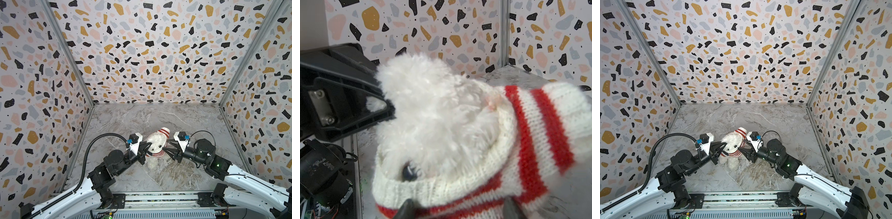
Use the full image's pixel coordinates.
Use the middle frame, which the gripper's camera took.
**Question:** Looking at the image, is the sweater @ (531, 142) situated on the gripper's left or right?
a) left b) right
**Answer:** b

